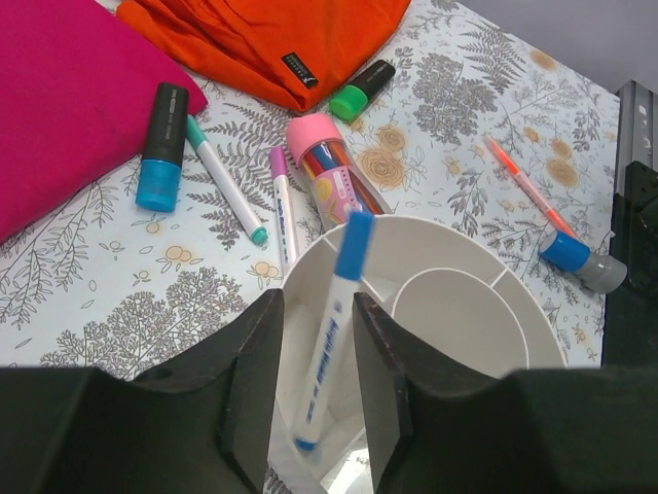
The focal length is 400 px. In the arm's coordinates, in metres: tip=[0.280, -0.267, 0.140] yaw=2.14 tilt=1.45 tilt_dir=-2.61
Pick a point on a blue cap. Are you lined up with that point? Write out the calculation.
Blue cap: at (353, 252)
Going straight down, the gripper lands at: (290, 343)
Offset right in the image ≈ 0.017 m
Offset up in the image ≈ 0.026 m
Image right, in the arm's axes = (cos(yaw), sin(yaw)) = (cos(2.14), sin(2.14)) = (-0.539, 0.842)
Image up, in the arm's axes = (-sin(yaw), cos(yaw)) = (-0.842, -0.539)
Move = offset right × image right + offset up × image up = 0.017 × (-0.539, 0.842) + 0.026 × (-0.842, -0.539) = (-0.031, 0.000) m
New position = tip + move = (0.280, -0.267) + (-0.031, 0.000) = (0.249, -0.267) m
Length of the move = √((-0.031)² + 0.000²) = 0.031 m
Lined up (within 0.02 m)? 0.031 ≥ 0.02, so no
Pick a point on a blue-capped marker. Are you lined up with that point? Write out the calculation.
Blue-capped marker: at (334, 333)
Going straight down, the gripper lands at: (290, 343)
Offset right in the image ≈ 0.017 m
Offset up in the image ≈ 0.000 m
Image right, in the arm's axes = (cos(yaw), sin(yaw)) = (cos(2.14), sin(2.14)) = (-0.539, 0.842)
Image up, in the arm's axes = (-sin(yaw), cos(yaw)) = (-0.842, -0.539)
Move = offset right × image right + offset up × image up = 0.017 × (-0.539, 0.842) + 0.000 × (-0.842, -0.539) = (-0.009, 0.014) m
New position = tip + move = (0.280, -0.267) + (-0.009, 0.014) = (0.271, -0.253) m
Length of the move = √((-0.009)² + 0.014²) = 0.017 m
Lined up (within 0.02 m)? 0.017 < 0.02, so yes
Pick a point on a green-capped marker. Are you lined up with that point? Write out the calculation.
Green-capped marker: at (360, 92)
Going straight down, the gripper lands at: (290, 343)
Offset right in the image ≈ 0.064 m
Offset up in the image ≈ 0.267 m
Image right, in the arm's axes = (cos(yaw), sin(yaw)) = (cos(2.14), sin(2.14)) = (-0.539, 0.842)
Image up, in the arm's axes = (-sin(yaw), cos(yaw)) = (-0.842, -0.539)
Move = offset right × image right + offset up × image up = 0.064 × (-0.539, 0.842) + 0.267 × (-0.842, -0.539) = (-0.259, -0.090) m
New position = tip + move = (0.280, -0.267) + (-0.259, -0.090) = (0.021, -0.357) m
Length of the move = √((-0.259)² + (-0.090)²) = 0.274 m
Lined up (within 0.02 m)? 0.274 ≥ 0.02, so no
